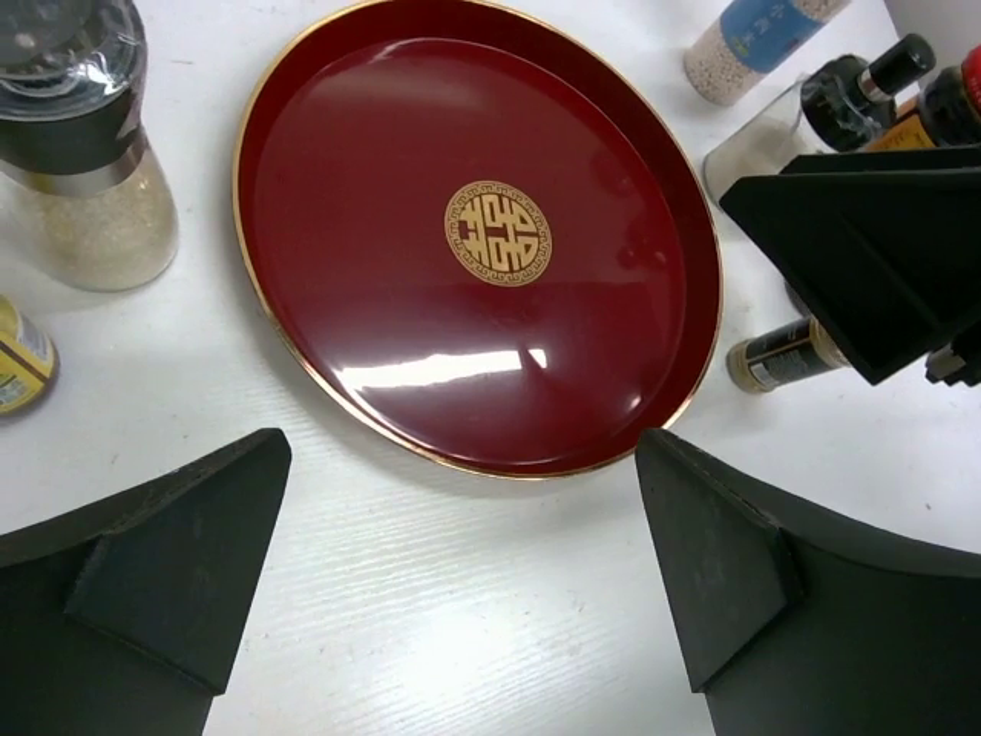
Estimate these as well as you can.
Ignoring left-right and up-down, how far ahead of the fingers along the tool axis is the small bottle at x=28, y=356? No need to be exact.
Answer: Roughly 7 cm
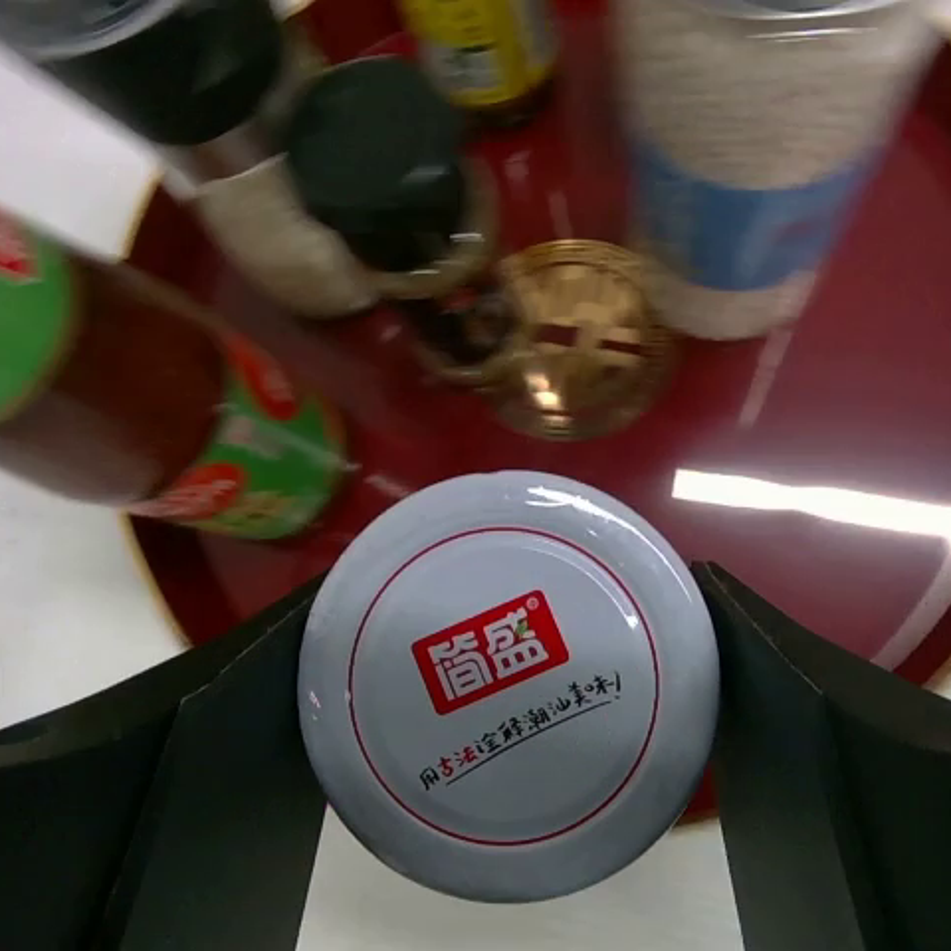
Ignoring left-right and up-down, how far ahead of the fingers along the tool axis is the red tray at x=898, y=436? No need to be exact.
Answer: Roughly 8 cm
